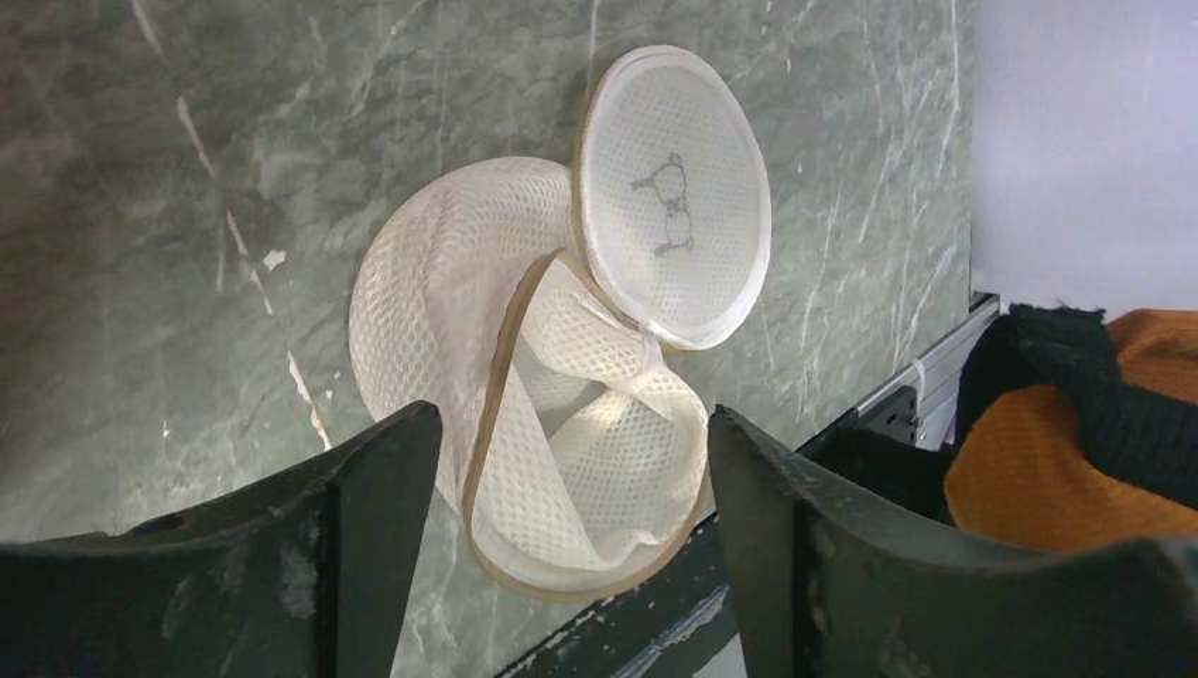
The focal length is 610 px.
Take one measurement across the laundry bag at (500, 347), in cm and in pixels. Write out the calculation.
Physical span ≈ 19.9 cm
Edge pixels: (414, 196), (636, 583)
Span in pixels = √((636 - 414)² + (583 - 196)²) = 446 px
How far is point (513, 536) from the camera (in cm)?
23.0
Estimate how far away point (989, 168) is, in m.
0.60
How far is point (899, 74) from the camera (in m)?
0.47
